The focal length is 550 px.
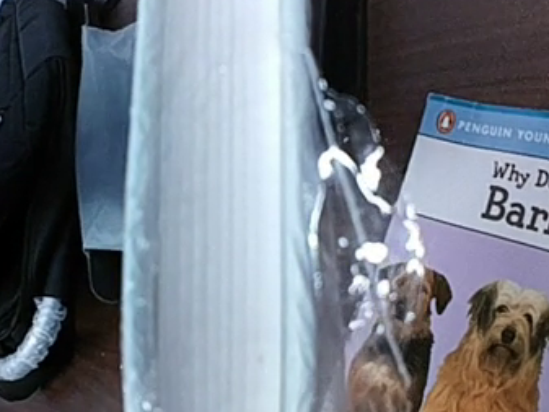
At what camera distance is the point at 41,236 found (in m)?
0.38

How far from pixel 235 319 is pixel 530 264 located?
0.21m

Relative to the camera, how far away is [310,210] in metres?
0.06

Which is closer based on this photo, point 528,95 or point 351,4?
point 528,95

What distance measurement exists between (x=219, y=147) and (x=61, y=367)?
1.524 feet

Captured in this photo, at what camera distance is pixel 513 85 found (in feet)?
0.85

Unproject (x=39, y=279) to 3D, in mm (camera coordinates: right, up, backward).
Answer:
(-173, -53, -380)

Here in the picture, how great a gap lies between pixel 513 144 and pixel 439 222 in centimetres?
5.3

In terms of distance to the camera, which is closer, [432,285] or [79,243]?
[432,285]

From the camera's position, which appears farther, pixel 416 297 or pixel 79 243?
pixel 79 243

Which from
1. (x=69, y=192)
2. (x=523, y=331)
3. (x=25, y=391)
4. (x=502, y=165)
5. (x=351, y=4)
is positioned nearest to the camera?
(x=523, y=331)

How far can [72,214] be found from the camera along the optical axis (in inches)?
15.23

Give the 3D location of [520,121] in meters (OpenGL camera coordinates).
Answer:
(0.119, 0.041, -0.248)

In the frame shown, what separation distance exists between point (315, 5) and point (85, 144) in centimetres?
18.4

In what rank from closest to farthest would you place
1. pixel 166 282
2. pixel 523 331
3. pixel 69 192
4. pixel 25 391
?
pixel 166 282, pixel 523 331, pixel 69 192, pixel 25 391

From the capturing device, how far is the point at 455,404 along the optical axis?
9.05 inches

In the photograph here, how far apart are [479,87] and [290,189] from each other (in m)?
0.25

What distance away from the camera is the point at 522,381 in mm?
213

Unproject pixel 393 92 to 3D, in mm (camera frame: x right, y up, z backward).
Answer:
(68, 65, -308)

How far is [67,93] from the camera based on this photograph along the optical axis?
1.373 ft

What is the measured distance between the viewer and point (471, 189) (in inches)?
10.10

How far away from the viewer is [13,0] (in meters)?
0.59

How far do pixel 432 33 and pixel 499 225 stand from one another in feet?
0.40
